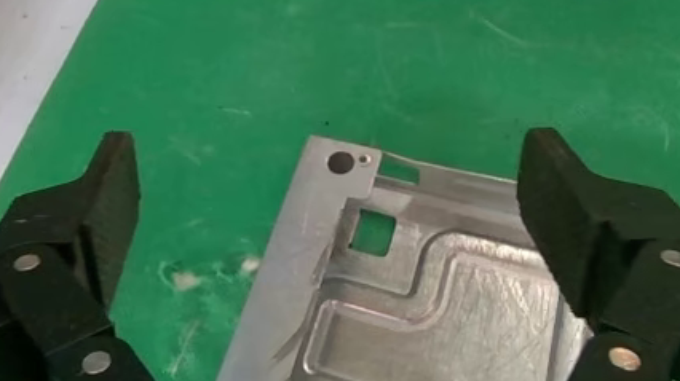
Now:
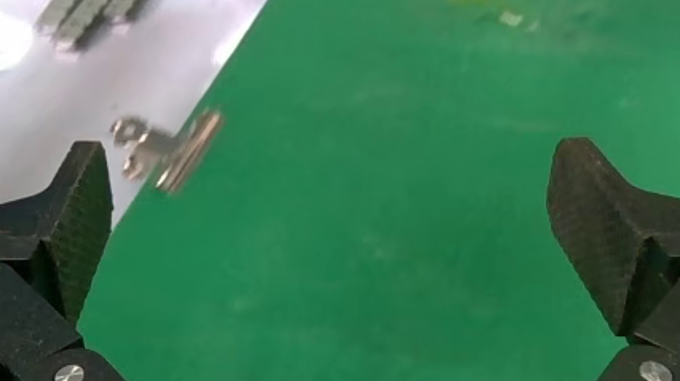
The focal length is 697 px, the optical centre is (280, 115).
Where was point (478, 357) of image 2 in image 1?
[606, 33]
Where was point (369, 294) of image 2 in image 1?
out of view
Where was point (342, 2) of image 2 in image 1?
out of view
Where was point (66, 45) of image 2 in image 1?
out of view
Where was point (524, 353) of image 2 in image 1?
[666, 22]
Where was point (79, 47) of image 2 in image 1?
out of view
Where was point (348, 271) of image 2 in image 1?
out of view
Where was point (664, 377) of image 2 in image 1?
on the gripper
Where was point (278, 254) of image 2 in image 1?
out of view
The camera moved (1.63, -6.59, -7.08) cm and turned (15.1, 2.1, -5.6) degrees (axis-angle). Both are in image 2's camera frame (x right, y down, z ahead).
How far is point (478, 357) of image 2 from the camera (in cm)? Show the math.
Same point in image 1: (606, 33)
Lens distortion: small
Without the rotation = (606, 33) rotated by (-15.1, -2.1, 5.6) degrees = (576, 248)
Parallax in y = 248 - 357 = -109 px
Pixels from centre = 248 - 115 = 133 px
Depth = (focal length * move down - pixels from centre * move ahead) / parallax = (697 * (-6.59) - 133 * (-7.08)) / (-109) = (-4593.23 - (-941.64)) / (-109) = -3651.59 / (-109) = 33.5 cm
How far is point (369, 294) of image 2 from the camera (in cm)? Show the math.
Same point in image 1: out of view, so can't triangulate
Depth by eye ~ 35.5 cm
